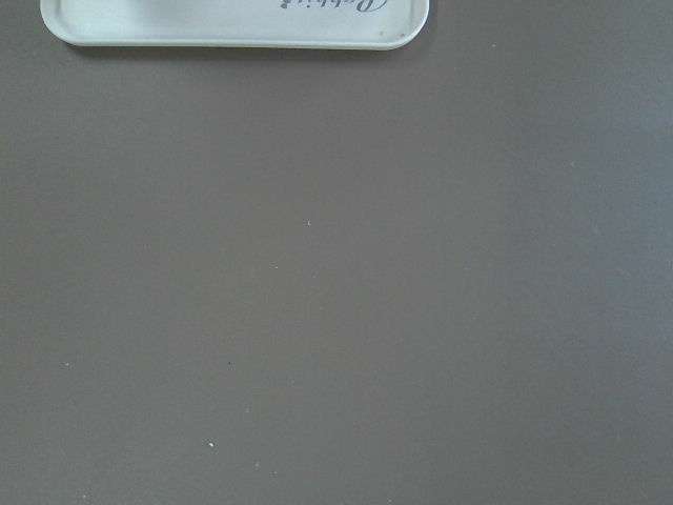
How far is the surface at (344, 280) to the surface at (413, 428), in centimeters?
~12.2 cm

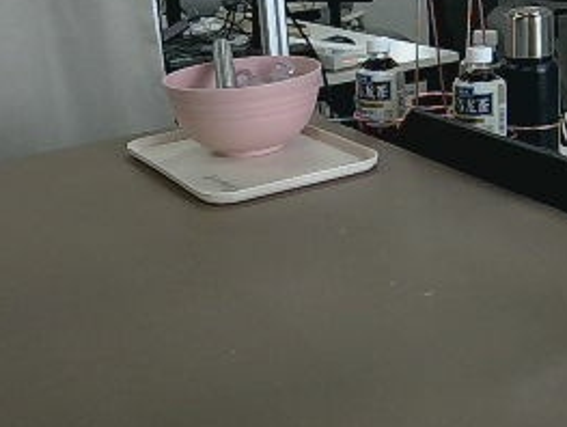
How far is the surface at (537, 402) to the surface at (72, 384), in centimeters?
~31.3 cm

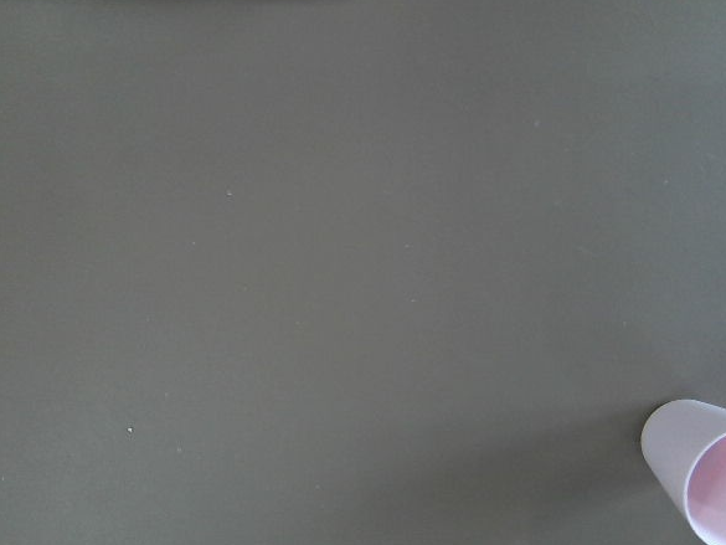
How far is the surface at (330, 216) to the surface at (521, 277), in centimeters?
~13.6 cm

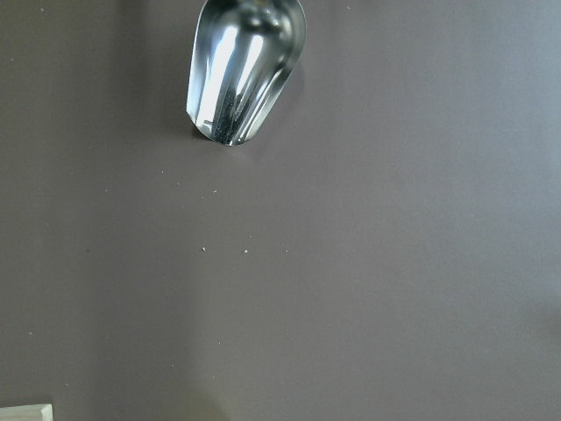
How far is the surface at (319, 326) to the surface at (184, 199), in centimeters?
~17.4 cm

